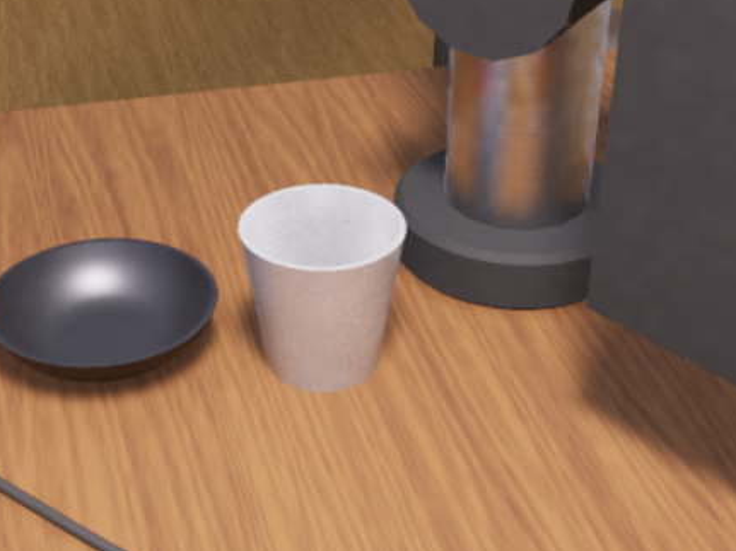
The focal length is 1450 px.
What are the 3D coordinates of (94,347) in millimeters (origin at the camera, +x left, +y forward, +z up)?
(137, 727, -36)

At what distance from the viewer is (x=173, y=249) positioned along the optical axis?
0.76m

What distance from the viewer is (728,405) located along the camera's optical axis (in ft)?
2.30

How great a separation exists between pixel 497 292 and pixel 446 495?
150 mm

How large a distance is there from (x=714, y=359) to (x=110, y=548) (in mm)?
262

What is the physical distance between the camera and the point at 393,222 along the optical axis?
698 mm

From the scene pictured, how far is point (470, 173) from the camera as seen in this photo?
763 mm

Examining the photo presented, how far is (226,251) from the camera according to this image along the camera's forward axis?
2.665 feet

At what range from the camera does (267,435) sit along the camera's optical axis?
26.60 inches

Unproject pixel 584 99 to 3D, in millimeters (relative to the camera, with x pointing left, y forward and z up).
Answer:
(-111, 740, 90)

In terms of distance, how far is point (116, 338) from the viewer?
73.3 centimetres

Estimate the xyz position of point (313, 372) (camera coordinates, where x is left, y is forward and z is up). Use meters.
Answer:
(0.026, 0.696, -0.047)

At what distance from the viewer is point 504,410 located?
69.5 centimetres

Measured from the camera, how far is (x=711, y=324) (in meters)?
0.58
